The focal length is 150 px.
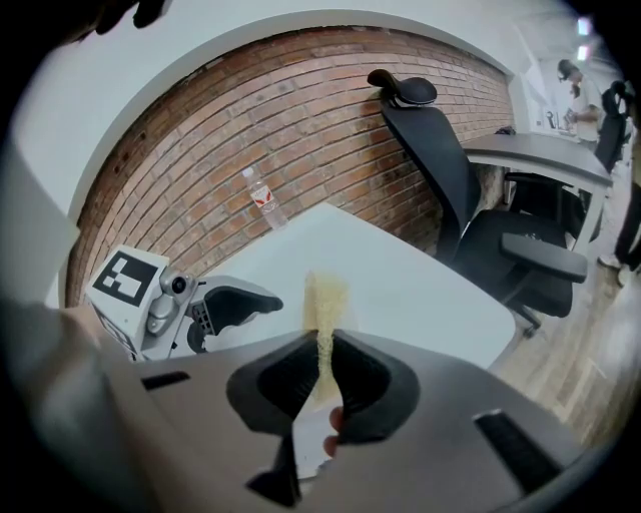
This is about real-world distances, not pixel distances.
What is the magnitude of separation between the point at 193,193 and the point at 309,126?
48.3cm

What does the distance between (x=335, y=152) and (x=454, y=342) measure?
2.039 ft

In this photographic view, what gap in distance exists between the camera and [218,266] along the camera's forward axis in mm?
552

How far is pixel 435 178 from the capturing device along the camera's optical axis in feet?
1.171

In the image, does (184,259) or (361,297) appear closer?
(361,297)

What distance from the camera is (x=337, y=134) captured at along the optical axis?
1.554 ft

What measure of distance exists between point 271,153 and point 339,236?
0.408 meters

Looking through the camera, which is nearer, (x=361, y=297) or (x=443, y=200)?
(x=361, y=297)

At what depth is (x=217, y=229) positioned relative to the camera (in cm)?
50.4

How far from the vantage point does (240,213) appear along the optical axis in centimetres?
50.7

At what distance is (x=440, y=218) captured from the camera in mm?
801

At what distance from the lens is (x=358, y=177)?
0.569 m

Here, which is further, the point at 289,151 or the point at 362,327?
the point at 289,151

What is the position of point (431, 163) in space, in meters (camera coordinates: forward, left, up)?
(0.359, -0.317, 0.279)

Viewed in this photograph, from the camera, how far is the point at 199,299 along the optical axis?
136mm

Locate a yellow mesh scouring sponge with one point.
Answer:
[324, 300]

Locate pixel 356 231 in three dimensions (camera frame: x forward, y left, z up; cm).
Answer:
(29.2, -6.0, 4.8)

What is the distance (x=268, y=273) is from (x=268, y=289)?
5.8 centimetres
